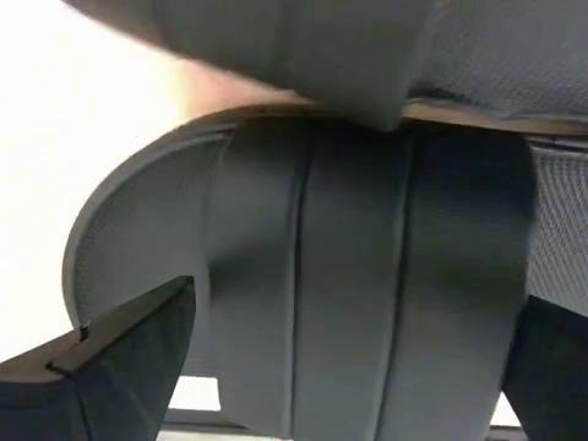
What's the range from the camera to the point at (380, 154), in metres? The depth is 0.093 m.
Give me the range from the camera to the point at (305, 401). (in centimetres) Its depth is about 11.2 cm.
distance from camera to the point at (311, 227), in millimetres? 94 mm.
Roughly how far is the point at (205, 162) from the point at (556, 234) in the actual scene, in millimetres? My estimate is 112 mm.
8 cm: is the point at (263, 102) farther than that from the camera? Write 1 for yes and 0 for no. 1
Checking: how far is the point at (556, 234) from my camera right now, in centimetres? About 12.4 cm.
